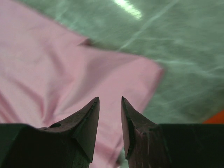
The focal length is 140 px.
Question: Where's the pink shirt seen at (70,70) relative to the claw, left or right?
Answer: left

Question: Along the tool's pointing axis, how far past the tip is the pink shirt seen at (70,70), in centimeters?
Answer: 9.1

